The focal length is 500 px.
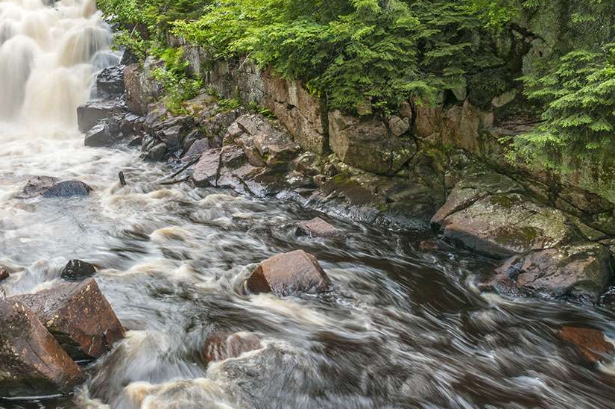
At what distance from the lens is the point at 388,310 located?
754 cm

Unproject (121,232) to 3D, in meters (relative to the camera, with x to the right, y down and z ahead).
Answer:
(-3.75, 0.56, 9.81)

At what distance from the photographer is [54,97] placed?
691 inches

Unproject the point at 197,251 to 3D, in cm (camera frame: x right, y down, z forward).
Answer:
(-208, 88, 924)

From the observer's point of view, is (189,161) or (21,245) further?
(189,161)

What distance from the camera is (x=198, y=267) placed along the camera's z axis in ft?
28.1

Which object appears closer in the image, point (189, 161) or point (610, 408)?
point (610, 408)

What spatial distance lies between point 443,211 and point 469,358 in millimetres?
3582

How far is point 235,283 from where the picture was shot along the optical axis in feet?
26.1

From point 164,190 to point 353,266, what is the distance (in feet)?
19.0

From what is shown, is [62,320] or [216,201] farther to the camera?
[216,201]

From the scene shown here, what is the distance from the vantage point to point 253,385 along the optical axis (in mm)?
5491

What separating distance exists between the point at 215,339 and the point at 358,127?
5.94 meters

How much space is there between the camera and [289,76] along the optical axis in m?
11.1

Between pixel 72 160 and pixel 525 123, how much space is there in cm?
1189

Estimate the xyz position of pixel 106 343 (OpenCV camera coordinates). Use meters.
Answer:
(-2.39, 1.65, 5.71)

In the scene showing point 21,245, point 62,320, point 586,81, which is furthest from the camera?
point 21,245

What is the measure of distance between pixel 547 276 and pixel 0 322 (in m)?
7.42

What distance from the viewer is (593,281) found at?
7.72 m

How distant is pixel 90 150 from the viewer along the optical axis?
604 inches

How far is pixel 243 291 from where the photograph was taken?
7.70 meters

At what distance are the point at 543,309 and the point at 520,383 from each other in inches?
74.6

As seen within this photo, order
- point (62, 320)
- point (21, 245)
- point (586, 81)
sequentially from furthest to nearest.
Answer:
point (21, 245), point (586, 81), point (62, 320)
